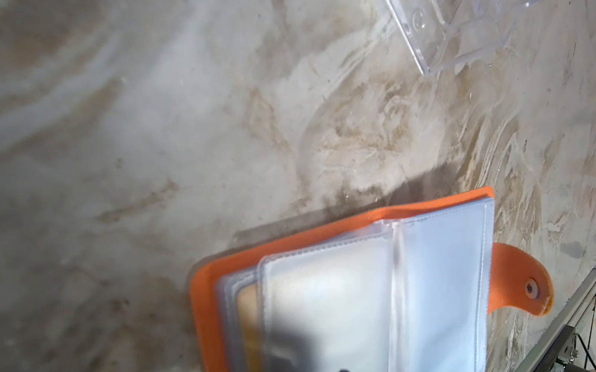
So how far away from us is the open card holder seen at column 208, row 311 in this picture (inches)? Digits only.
3.2

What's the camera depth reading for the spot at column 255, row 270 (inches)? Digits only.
3.4

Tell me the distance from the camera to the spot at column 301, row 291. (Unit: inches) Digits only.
3.6

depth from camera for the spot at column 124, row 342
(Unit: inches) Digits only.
2.8

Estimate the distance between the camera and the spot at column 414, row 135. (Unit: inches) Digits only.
5.3

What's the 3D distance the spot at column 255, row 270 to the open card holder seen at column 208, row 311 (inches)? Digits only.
0.7

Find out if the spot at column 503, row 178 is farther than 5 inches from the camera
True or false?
true

